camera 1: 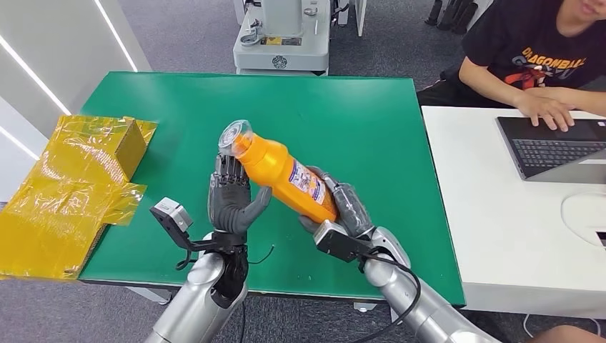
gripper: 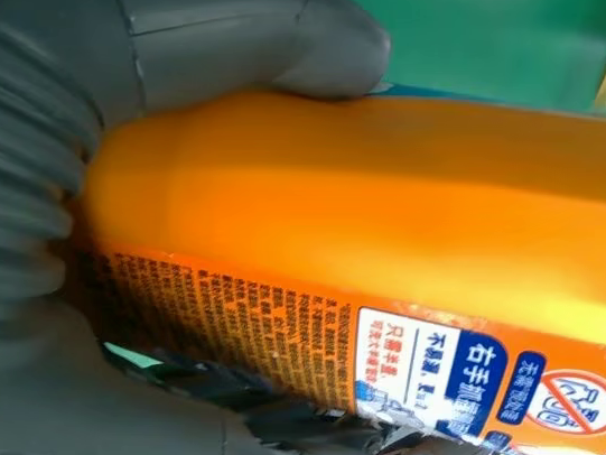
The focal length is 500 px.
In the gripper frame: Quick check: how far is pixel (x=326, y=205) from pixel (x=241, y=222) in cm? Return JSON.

{"value_cm": 1.6}

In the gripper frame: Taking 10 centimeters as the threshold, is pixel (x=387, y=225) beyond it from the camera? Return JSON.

{"value": false}

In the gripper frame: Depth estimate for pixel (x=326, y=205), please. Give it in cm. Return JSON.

{"value_cm": 8.5}

